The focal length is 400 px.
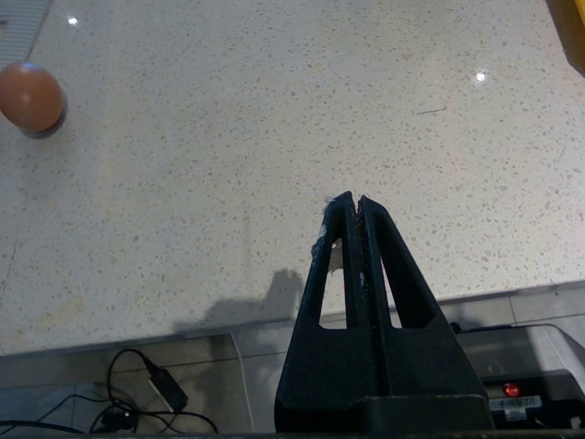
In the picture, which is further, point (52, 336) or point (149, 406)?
point (149, 406)

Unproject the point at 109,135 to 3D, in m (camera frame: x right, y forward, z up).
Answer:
(-0.159, 0.353, 0.074)

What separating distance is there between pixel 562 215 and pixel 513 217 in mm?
37

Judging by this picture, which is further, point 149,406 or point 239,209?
point 149,406

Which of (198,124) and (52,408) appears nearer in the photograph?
(198,124)

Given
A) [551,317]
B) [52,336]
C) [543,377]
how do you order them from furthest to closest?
[551,317] > [543,377] > [52,336]

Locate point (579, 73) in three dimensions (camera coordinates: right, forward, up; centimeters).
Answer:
(24.9, 32.0, 12.7)

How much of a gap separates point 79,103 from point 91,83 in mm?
22

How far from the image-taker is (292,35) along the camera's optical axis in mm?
369

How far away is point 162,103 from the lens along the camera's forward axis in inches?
14.02

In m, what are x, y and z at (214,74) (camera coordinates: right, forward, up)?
(-0.070, 0.361, 0.132)

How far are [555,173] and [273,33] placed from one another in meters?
0.28

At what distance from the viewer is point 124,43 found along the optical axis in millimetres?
383

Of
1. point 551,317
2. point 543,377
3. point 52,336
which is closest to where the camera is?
point 52,336

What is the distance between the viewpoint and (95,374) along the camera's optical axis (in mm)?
1115

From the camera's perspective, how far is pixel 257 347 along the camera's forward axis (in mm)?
1115

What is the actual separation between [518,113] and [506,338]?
673mm

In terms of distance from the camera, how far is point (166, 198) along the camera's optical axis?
32.5 cm

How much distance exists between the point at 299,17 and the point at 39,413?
4.024 ft

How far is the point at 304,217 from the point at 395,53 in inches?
6.97

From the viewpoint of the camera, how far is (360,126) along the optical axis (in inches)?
12.81

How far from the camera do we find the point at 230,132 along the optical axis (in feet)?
1.11

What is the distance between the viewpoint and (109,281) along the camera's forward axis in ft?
1.01
